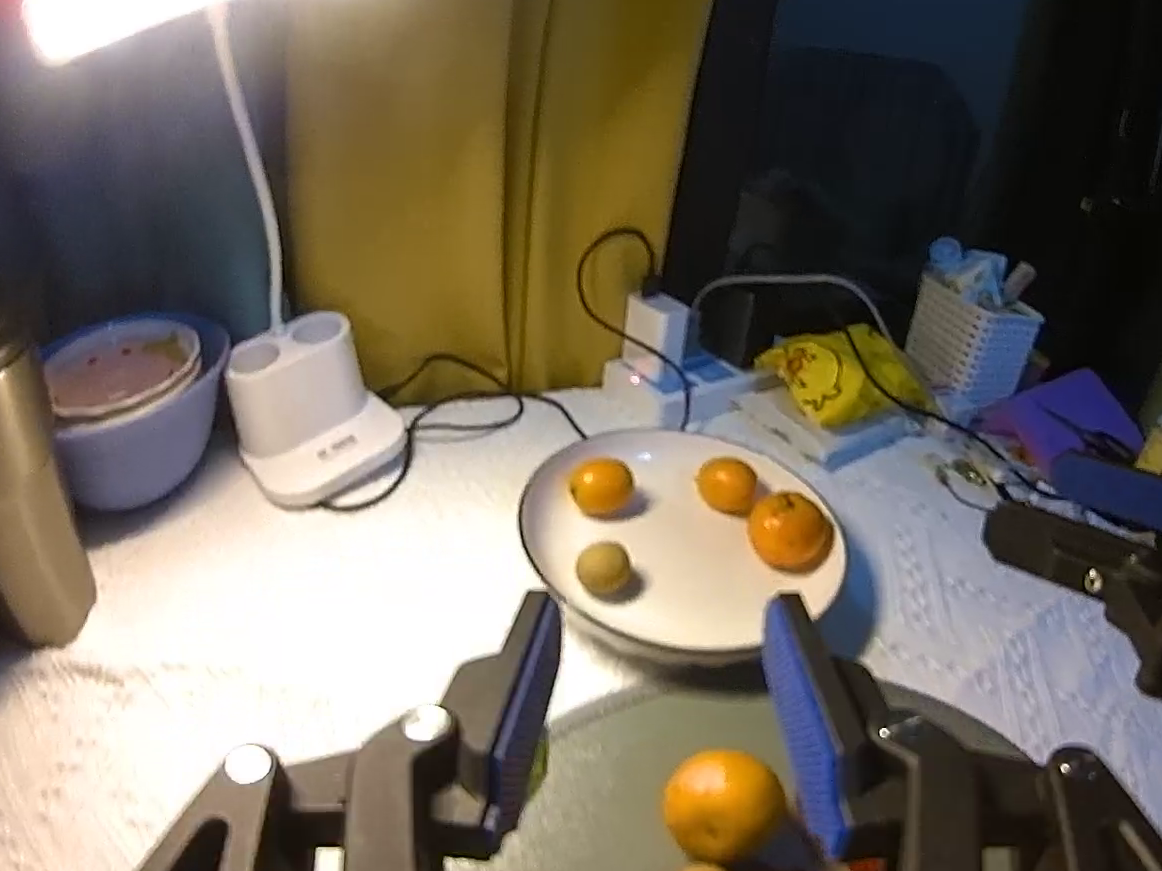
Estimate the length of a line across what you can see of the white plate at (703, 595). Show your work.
Actual span ≈ 17.2 cm
Opposite edges: (520, 505), (839, 589)
Span in the image = sqrt((839 - 520)^2 + (589 - 505)^2) = 330 px
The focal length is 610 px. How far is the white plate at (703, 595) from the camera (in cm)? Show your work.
Distance from the camera = focal length * actual span / span in the image = 610 * 17.2 / 330 = 31.8 cm
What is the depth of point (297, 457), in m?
0.334
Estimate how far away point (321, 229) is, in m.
0.326
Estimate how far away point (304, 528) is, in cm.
30.5
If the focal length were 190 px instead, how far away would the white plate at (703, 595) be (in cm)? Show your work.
Distance from the camera = focal length * actual span / span in the image = 190 * 17.2 / 330 = 9.9 cm
